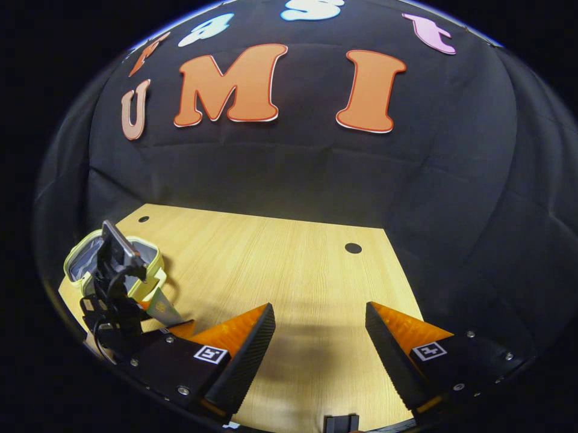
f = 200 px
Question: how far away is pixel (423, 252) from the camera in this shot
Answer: 0.633 m

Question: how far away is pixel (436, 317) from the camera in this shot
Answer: 0.553 m

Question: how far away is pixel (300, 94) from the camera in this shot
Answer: 0.432 m

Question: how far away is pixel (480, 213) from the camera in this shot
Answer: 0.391 m

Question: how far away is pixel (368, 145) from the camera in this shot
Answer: 0.496 m

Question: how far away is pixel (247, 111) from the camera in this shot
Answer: 0.478 m

